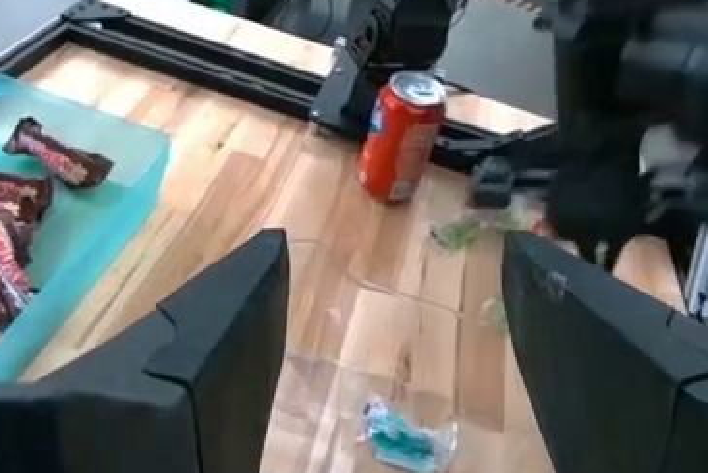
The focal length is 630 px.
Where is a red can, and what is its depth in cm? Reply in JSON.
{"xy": [408, 116], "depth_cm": 57.6}
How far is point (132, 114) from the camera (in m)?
0.658
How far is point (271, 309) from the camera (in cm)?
8.7
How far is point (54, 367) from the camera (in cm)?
42.6
